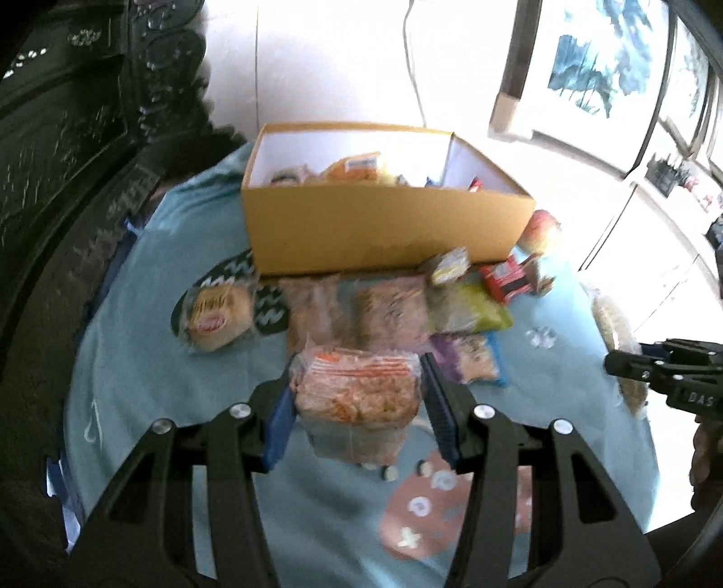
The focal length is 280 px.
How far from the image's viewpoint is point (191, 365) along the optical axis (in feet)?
0.734

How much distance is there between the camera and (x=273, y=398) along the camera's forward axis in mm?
86

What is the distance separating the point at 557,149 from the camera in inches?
19.55

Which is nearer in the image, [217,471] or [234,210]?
[217,471]

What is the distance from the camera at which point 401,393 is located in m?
0.097

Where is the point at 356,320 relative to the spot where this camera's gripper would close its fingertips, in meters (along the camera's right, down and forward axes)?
(-0.003, -0.005, 0.127)

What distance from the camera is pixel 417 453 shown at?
0.647 ft

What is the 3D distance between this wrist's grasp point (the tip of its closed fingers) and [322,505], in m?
0.136

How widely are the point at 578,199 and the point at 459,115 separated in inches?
21.99

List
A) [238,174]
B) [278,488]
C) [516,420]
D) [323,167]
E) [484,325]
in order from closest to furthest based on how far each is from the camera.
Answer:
[278,488] → [516,420] → [484,325] → [238,174] → [323,167]

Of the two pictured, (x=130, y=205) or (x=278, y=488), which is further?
(x=130, y=205)

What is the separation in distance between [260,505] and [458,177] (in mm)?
513

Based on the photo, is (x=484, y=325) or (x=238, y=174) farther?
(x=238, y=174)

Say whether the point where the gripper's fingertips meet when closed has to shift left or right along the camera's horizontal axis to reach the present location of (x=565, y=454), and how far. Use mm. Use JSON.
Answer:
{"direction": "right", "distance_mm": 57}

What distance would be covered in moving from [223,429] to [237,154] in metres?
0.416

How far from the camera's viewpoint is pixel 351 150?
1.355ft

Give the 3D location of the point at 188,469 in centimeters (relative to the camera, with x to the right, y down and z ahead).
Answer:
(-5.3, 5.6, 6.0)

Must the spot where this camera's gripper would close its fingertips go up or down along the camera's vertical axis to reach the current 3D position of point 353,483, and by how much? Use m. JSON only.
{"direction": "down", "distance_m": 0.117}

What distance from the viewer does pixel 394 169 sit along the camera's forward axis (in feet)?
1.484

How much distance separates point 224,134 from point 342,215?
29.2 cm

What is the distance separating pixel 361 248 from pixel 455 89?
1.373ft

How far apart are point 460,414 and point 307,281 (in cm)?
22.6

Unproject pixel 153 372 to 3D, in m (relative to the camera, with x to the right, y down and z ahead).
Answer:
(-0.203, 0.083, 0.207)

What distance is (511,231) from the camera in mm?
303

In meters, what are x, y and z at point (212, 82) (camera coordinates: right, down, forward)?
(-0.260, -0.362, 0.334)

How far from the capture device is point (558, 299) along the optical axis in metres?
0.329

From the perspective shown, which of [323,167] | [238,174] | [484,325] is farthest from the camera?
[323,167]
